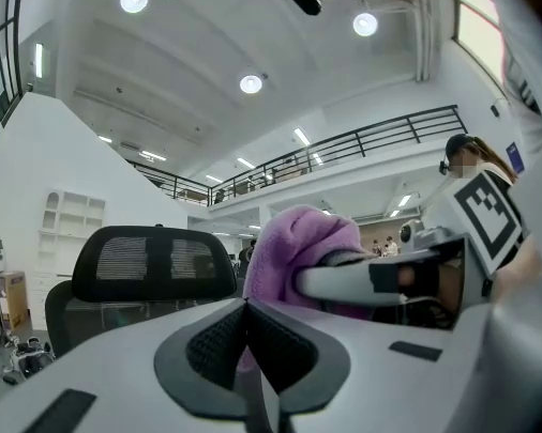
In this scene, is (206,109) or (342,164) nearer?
(342,164)

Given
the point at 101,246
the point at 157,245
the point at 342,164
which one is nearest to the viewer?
the point at 101,246

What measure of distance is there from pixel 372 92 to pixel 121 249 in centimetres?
570.0

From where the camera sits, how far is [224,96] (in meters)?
4.55

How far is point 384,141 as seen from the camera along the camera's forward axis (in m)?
3.28

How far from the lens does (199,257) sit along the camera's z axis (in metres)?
0.34

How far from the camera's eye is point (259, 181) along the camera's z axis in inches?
204.36

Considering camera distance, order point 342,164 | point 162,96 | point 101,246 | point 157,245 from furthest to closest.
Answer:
point 162,96
point 342,164
point 157,245
point 101,246

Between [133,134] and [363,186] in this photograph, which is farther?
[133,134]

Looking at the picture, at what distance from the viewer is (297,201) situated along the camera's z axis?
14.165ft

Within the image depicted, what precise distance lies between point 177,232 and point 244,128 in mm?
6089

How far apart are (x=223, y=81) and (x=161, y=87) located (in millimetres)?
2012

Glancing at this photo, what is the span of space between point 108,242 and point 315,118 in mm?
5964

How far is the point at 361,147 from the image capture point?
327.0 centimetres

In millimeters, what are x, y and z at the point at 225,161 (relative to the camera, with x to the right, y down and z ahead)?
(-2137, -2660, 7336)

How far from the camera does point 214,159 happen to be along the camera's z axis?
6418 mm

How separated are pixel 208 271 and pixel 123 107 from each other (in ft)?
23.20

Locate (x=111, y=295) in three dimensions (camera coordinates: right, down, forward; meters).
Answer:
(-0.314, 0.162, 0.209)

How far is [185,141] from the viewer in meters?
6.02

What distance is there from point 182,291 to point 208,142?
7264 mm

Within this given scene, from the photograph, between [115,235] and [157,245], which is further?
[157,245]

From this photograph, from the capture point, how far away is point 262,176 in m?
4.96

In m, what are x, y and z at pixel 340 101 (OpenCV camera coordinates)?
(2.033, -3.230, 3.928)
